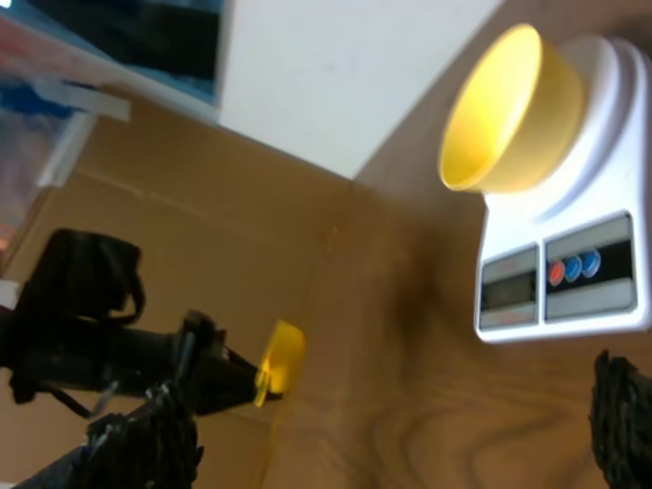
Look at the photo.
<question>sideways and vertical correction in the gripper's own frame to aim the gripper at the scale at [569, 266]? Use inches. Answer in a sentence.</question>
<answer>Shift 5 in right and 2 in down.</answer>
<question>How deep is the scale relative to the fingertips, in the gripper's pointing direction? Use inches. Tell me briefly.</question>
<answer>Around 7 in to go.</answer>
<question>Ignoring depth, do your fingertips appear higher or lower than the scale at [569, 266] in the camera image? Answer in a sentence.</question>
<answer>The fingertips are lower in the camera image.</answer>
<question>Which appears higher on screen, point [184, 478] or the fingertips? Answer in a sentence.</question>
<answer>The fingertips are higher in the image.</answer>
